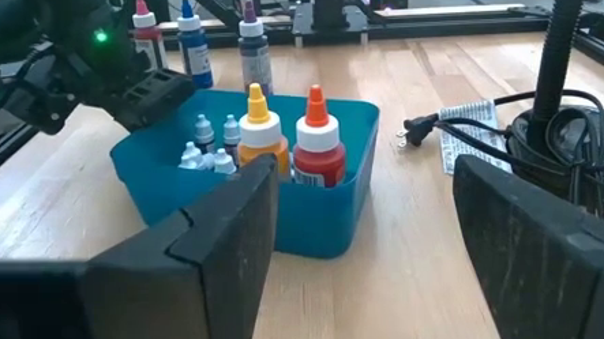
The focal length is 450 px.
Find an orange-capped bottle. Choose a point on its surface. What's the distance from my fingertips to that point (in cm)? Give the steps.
Where the fingertips would meet: at (369, 189), depth ~ 10.9 cm
Orange-capped bottle: at (263, 140), depth ~ 28.1 cm
Ahead = object depth - fingertip depth = 28.1 - 10.9 = 17.2 cm
Right of the fingertips ~ -5.0 cm
Down from the fingertips ~ -0.2 cm
Total distance = sqrt(ahead**2 + right**2 + down**2) = sqrt(17.2**2 + (-5.0)**2 + (-0.2)**2) = 17.9 cm
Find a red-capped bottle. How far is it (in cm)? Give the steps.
Position in the image: (318, 153)
Edge pixels: (319, 86), (319, 185)
Apparent size = 185 - 86 = 99 px
Physical size ~ 6.1 cm
Depth = focal length * physical size / apparent size = 450 * 6.1 / 99 = 27.7 cm
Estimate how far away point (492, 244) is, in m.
0.086
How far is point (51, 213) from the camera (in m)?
0.365
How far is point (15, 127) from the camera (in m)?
0.501
